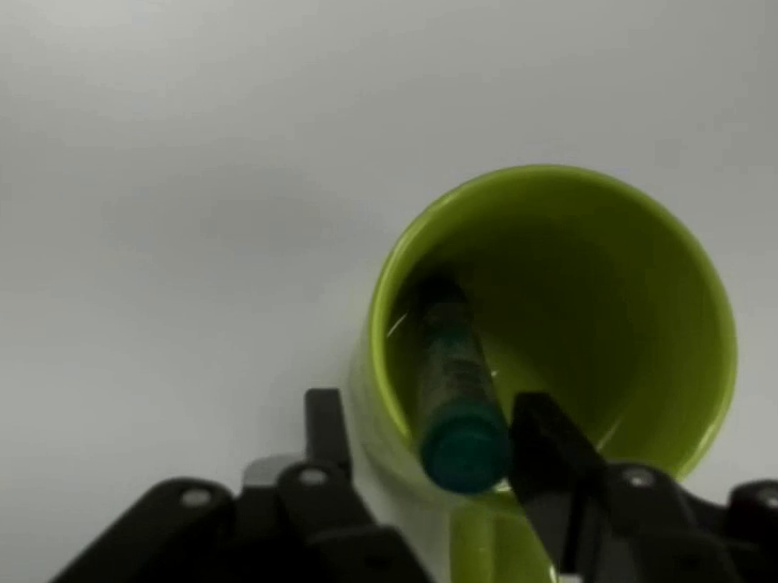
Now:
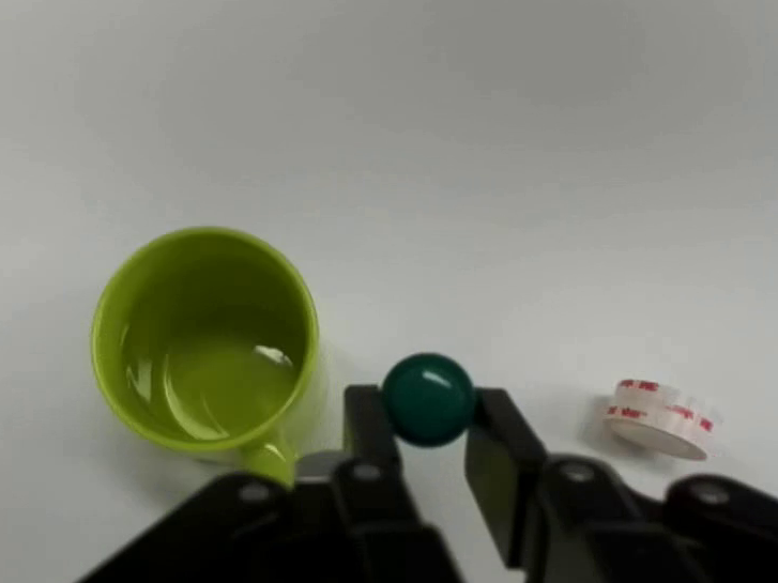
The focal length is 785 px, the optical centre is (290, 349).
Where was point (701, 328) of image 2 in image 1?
out of view
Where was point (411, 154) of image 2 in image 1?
[770, 142]
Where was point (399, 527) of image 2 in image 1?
on the gripper
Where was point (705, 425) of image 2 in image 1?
out of view
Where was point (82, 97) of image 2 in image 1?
out of view
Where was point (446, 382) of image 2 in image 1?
moved
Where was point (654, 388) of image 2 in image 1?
out of view
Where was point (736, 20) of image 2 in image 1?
out of view
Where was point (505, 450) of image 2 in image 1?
on the gripper
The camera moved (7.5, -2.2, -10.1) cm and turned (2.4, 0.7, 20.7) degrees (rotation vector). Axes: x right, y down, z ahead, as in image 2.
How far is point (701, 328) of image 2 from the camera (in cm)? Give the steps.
Same point in image 1: out of view, so can't triangulate
Depth by eye ≈ 36.2 cm
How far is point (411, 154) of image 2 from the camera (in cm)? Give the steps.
Same point in image 1: (770, 142)
Lens distortion: small
Without the rotation = (770, 142) rotated by (-2.4, -0.7, -20.7) degrees = (655, 27)
Disparity in x = 655 − 411 = 244 px
Pixels from centre = 655 − 290 = 365 px
Depth = (focal length × move right − pixels from centre × move ahead) ÷ disparity = (785 × 7.5 − 365 × (-10.1)) ÷ 244 = (5887.5 − (-3686.5)) ÷ 244 = 9574 ÷ 244 = 39.2 cm
